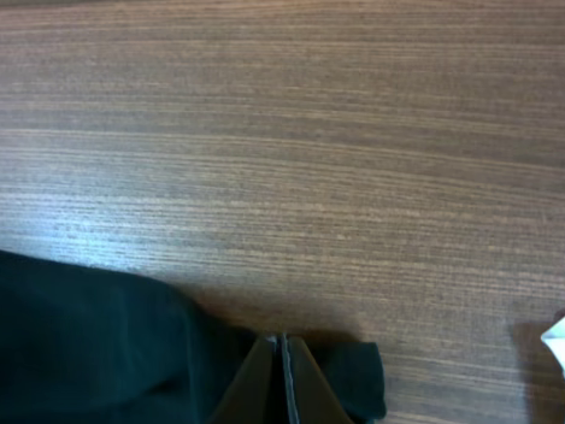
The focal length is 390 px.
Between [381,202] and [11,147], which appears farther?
[11,147]

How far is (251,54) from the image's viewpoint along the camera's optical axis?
238mm

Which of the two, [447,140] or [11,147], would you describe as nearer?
[447,140]

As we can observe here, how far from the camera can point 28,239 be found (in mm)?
229

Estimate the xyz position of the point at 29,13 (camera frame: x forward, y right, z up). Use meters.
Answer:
(0.273, -0.180, 0.141)

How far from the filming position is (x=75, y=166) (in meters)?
0.236

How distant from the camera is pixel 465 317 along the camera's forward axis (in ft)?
0.606

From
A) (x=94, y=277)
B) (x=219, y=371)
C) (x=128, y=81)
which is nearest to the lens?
(x=219, y=371)

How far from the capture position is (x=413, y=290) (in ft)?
0.626

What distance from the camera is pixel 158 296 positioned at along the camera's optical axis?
0.206m

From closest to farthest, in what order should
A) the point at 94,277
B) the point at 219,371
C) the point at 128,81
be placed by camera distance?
the point at 219,371, the point at 94,277, the point at 128,81

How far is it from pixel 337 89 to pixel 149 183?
121mm

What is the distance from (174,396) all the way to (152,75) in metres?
0.188

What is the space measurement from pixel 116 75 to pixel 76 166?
0.065 meters

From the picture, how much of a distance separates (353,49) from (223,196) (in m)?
0.115

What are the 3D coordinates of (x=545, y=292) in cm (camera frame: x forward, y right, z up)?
(18.3, 12.3, -3.7)

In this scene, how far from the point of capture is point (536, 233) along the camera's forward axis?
189 mm

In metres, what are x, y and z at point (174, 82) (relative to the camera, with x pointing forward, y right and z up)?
(0.241, -0.067, 0.080)

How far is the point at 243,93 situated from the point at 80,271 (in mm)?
139

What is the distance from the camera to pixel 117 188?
0.228m

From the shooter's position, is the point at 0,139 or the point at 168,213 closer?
the point at 168,213

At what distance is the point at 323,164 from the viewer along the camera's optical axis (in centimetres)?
21.4

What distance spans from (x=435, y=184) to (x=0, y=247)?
0.252 m
